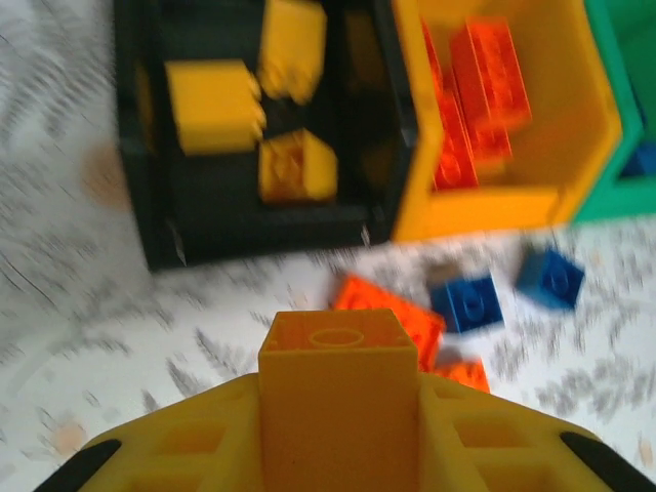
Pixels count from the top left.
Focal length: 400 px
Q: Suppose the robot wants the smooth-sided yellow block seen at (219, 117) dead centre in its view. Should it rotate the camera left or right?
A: left
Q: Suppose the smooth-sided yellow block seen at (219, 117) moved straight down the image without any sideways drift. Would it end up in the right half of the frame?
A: no
